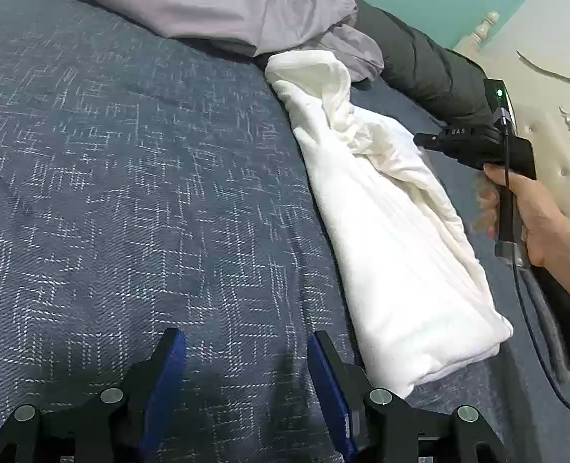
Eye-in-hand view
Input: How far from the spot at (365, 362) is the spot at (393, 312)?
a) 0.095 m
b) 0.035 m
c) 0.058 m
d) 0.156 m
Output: b)
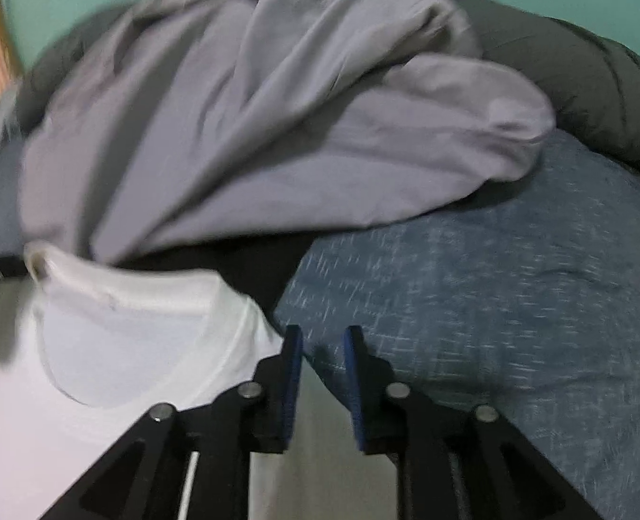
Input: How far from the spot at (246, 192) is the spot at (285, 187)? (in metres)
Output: 0.023 m
